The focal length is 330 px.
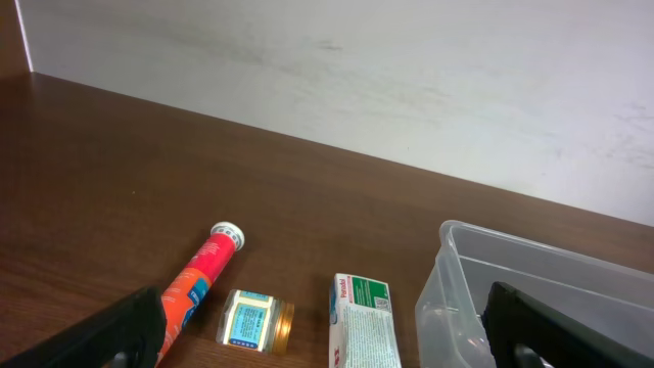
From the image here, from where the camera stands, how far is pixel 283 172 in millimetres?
500

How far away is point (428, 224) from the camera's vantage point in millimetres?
471

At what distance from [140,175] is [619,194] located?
0.824 metres

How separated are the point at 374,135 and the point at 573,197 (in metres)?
0.411

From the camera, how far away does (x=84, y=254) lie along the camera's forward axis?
0.956 ft

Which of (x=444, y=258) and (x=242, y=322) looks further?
(x=444, y=258)

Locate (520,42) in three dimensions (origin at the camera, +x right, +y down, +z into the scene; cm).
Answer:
(30.4, -22.5, 51.8)

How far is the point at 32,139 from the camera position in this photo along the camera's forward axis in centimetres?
41.9

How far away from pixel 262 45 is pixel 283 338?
47.2 centimetres

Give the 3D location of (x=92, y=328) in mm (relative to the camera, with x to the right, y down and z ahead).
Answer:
(-49, 30, 69)

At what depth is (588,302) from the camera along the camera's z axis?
305mm

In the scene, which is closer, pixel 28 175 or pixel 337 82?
pixel 28 175

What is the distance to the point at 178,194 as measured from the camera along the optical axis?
0.395 m

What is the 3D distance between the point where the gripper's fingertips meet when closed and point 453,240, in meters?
0.198

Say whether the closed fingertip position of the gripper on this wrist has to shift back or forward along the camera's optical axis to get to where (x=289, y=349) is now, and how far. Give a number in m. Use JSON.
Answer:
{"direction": "forward", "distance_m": 0.167}

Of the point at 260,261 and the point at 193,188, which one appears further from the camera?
the point at 193,188

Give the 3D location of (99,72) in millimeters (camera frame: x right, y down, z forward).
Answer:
(-413, -204, 593)

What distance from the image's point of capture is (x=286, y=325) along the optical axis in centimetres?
24.0

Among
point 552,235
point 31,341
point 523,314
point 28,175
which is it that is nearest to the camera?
point 523,314

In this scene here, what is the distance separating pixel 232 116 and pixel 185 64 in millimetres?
116

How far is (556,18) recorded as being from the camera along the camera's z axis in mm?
499

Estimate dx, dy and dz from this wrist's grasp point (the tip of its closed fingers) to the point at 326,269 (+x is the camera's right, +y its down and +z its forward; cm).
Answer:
(-0.1, 5.5, 25.2)

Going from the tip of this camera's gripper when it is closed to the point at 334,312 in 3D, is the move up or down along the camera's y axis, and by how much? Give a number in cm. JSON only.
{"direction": "down", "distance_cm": 7.4}

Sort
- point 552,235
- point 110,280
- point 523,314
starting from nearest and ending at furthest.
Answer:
point 523,314, point 110,280, point 552,235

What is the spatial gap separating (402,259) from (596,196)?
0.501 m

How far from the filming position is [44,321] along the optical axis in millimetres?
235

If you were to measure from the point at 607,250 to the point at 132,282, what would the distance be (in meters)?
0.669
